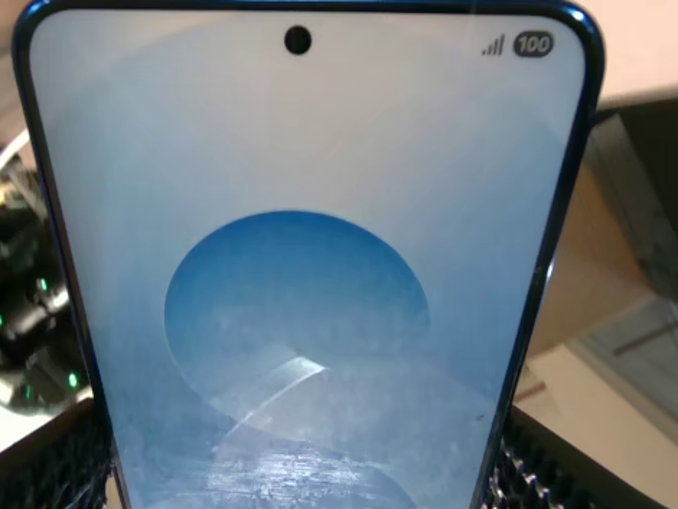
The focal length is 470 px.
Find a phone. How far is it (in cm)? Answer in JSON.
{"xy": [309, 153], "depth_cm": 6.8}
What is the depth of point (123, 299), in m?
0.079
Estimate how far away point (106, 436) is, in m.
0.091
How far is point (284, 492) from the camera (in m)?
0.095
